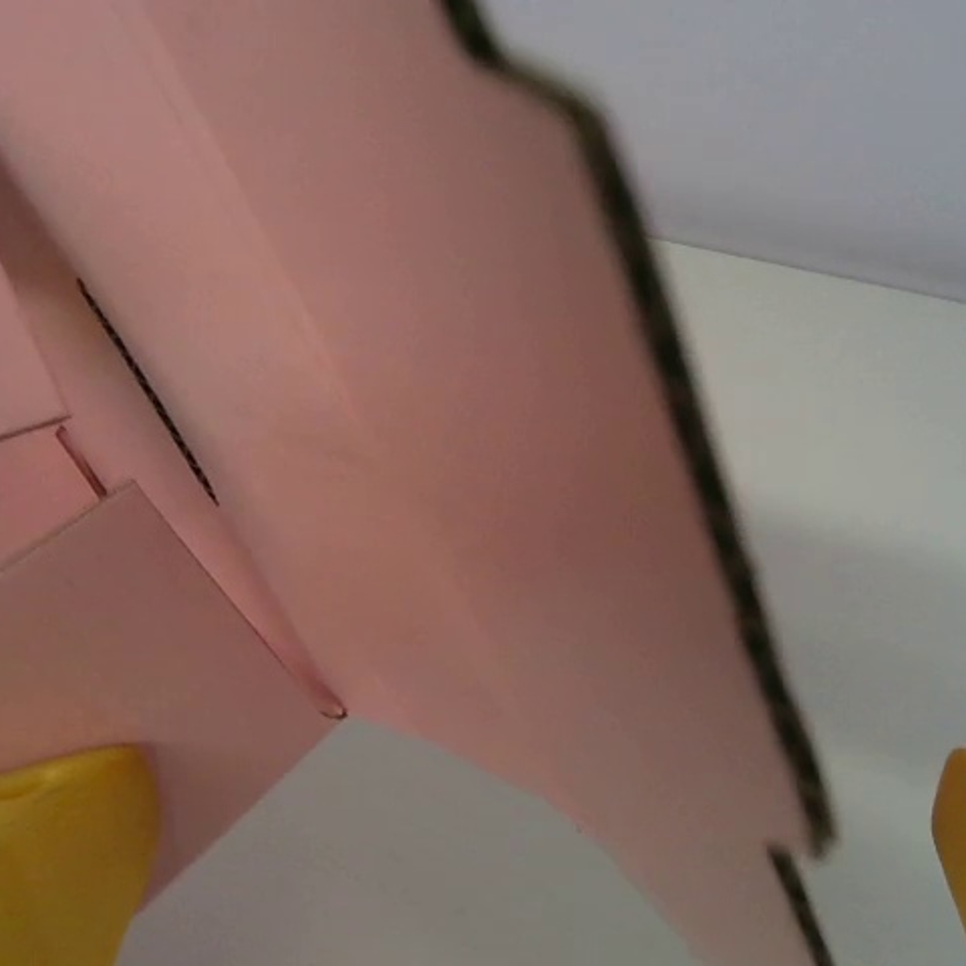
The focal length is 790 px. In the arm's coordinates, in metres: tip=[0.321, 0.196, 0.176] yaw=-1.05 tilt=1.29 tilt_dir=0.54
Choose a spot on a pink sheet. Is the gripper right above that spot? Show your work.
Pink sheet: pixel (101, 638)
Where the gripper would land: below the image
Gap right in the image ≈ -0.049 m
Gap up in the image ≈ 0.009 m
Image right, in the arm's axes = (cos(yaw), sin(yaw)) = (cos(-1.05), sin(-1.05)) = (0.498, -0.867)
Image up, in the arm's axes = (-sin(yaw), cos(yaw)) = (0.867, 0.498)
Move = gap right × image right + gap up × image up = -0.049 × (0.498, -0.867) + 0.009 × (0.867, 0.498) = (-0.017, 0.047) m
Target = tip + move = (0.321, 0.196) + (-0.017, 0.047) = (0.304, 0.243) m
Length of the move = √((-0.017)² + 0.047²) = 0.050 m
Lined up (within 0.02 m)? 0.050 ≥ 0.02, so no
